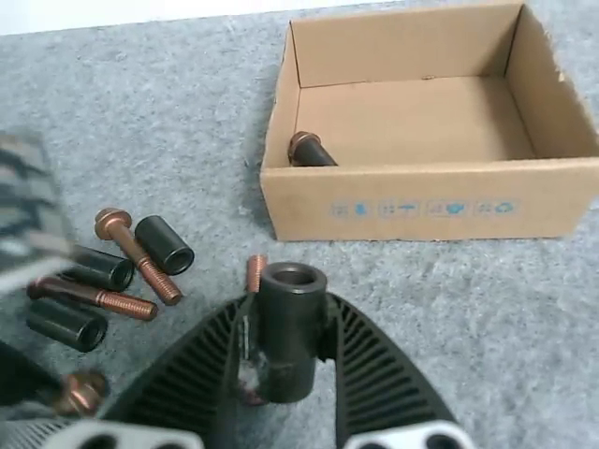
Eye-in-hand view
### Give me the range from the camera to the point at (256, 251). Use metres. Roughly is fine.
0.23

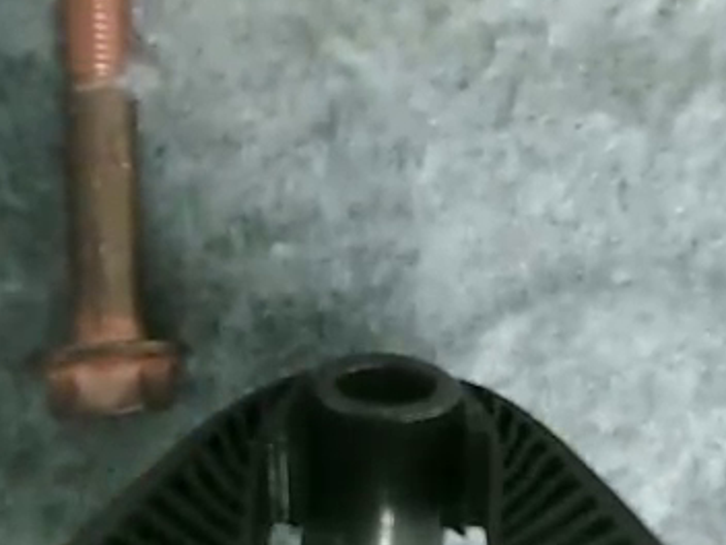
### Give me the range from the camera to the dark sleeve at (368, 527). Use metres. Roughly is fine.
0.11

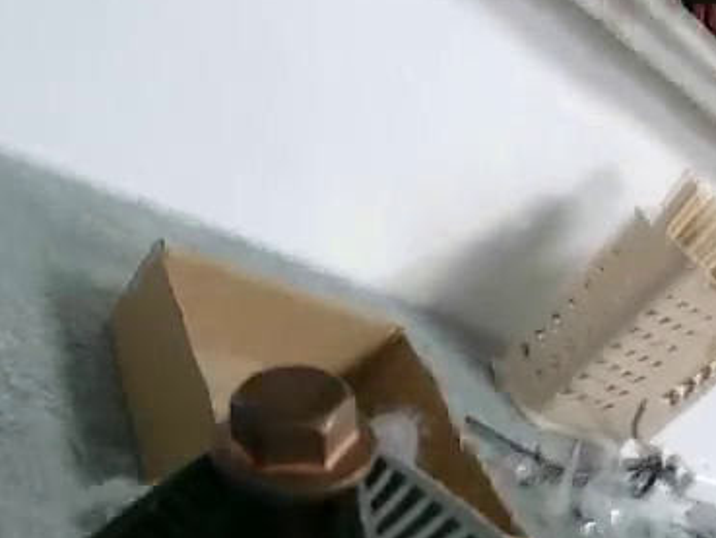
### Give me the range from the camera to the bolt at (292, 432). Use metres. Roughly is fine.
0.11

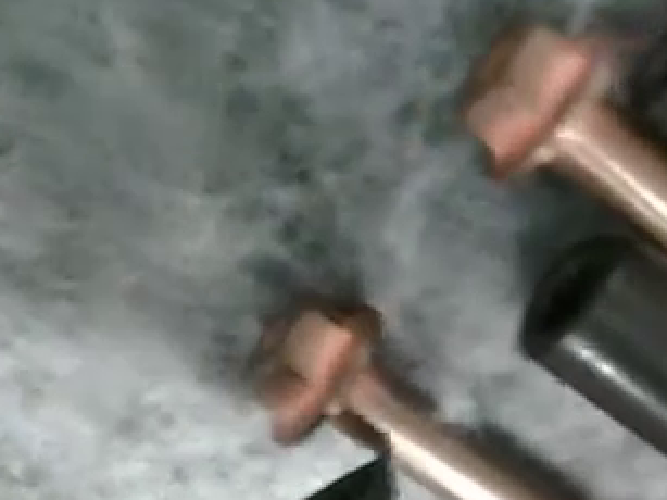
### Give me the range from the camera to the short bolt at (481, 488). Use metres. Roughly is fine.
0.12

